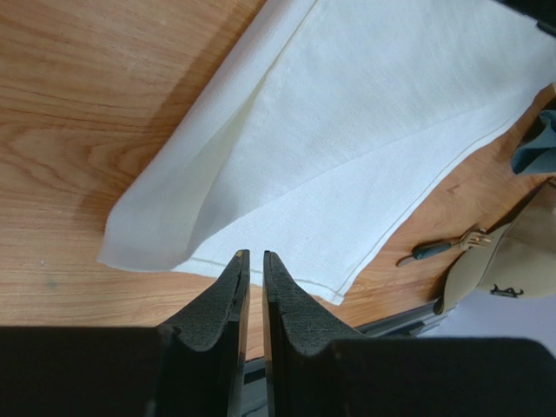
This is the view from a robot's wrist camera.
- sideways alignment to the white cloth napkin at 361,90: 2.0 in to the right
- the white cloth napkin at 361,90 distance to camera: 7.4 in
